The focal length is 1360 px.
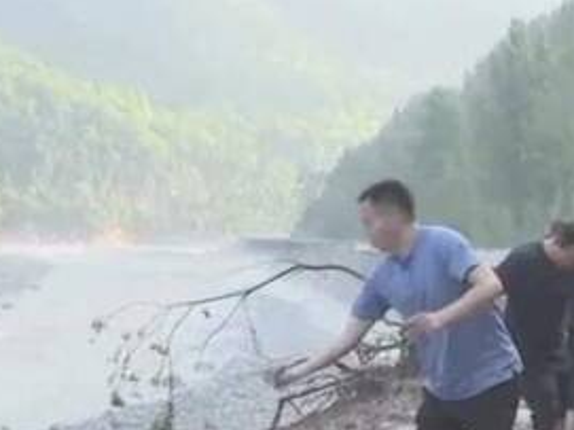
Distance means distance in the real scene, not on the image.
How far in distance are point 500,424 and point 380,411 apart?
5.94 metres

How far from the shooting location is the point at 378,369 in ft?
43.1

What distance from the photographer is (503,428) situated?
18.3ft

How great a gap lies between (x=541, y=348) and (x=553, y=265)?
542 mm

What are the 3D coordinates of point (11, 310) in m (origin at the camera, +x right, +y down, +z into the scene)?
(-10.37, 3.61, 52.14)

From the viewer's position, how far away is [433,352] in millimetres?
5607

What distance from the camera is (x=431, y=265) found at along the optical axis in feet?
17.8

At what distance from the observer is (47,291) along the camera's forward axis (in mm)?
65829

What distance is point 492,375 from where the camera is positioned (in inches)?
218

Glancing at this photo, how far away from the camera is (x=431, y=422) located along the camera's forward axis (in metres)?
5.66

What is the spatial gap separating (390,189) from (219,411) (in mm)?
15705

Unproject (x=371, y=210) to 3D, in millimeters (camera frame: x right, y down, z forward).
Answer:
(344, -17, 5488)

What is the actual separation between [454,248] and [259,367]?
21.5 metres

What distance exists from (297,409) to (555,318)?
737 cm

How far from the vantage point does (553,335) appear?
715cm

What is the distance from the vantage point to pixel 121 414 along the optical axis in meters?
22.3

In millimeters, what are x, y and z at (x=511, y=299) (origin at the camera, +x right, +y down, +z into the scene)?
(1195, 451, 7148)
